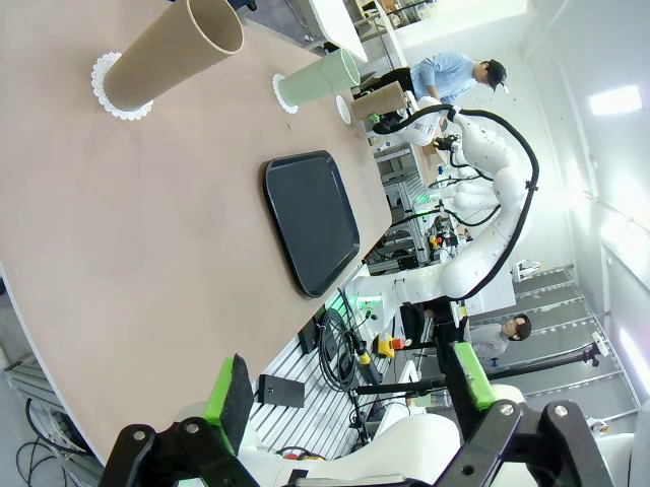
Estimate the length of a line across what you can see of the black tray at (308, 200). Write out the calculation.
Real size: about 26.5 cm
Opposite edges: (293, 156), (334, 279)
Size in pixels = sqrt((334 - 293)^2 + (279 - 156)^2) = 130 px
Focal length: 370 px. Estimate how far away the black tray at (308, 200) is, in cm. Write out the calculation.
Depth = focal length * real size / size in pixels = 370 * 26.5 / 130 = 75.4 cm
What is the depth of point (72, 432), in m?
0.703
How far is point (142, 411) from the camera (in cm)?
31.5
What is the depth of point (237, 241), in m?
0.517
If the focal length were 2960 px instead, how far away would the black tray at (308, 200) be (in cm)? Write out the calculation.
Depth = focal length * real size / size in pixels = 2960 * 26.5 / 130 = 603.4 cm
